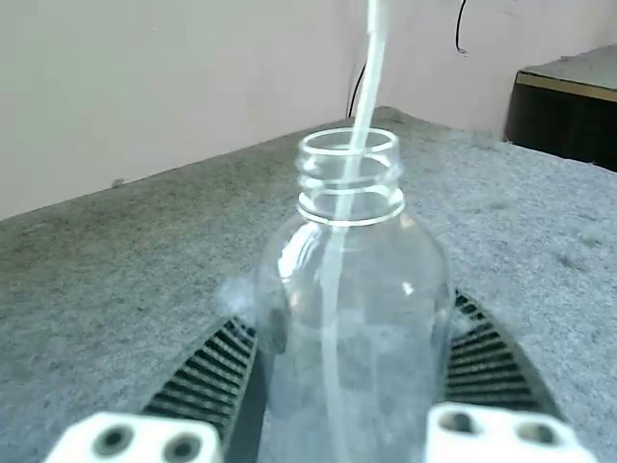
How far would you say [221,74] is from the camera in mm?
523

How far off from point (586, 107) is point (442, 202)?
96.3cm

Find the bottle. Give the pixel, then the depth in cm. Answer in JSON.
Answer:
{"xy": [351, 290], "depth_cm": 9.7}

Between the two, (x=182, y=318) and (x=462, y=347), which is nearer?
(x=462, y=347)

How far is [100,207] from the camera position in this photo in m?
0.442

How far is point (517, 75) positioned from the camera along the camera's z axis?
1.156m

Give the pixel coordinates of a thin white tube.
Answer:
(371, 67)

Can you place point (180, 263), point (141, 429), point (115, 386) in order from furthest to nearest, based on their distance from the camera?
point (180, 263) > point (115, 386) > point (141, 429)

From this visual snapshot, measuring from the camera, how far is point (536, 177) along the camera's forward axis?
529 mm

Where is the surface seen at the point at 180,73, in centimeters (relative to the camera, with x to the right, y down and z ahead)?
(-14.2, -17.5, 48.7)

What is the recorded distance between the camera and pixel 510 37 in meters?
1.030

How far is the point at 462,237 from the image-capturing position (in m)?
0.409

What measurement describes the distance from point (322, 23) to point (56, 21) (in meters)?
0.342

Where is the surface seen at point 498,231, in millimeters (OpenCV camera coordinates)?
(184, 0, 421)

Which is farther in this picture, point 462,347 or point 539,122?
point 539,122

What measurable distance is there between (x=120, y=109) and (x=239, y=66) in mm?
156

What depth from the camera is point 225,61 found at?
52.0 cm

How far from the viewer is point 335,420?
0.353ft

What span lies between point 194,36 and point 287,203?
8.38 inches
